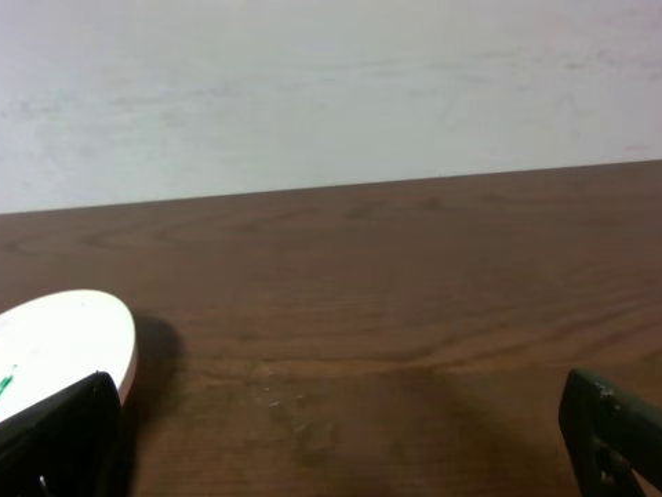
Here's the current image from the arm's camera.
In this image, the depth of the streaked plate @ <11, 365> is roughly 13.3 inches.
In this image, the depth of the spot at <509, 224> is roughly 19.1 inches.
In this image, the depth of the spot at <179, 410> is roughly 12.3 inches.
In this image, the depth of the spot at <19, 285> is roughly 18.8 inches.
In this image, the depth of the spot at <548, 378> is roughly 11.9 inches.
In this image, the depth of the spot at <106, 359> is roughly 12.5 inches.
